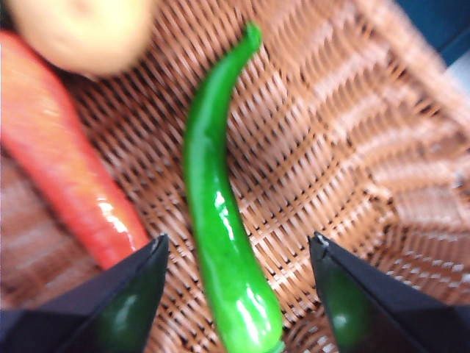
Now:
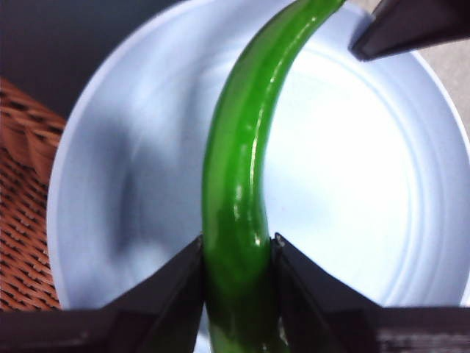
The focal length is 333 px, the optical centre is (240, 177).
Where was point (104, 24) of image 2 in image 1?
out of view
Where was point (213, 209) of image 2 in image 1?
moved
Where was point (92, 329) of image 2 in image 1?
on the gripper
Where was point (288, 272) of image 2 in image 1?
on the gripper
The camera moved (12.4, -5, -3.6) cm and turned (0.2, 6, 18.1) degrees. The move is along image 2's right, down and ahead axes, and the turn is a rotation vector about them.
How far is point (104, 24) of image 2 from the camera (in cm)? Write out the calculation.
Same point in image 1: out of view, so can't triangulate
Depth: about 23.7 cm
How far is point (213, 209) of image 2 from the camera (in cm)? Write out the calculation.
Same point in image 1: it moved, so can't triangulate
Depth: about 11.8 cm
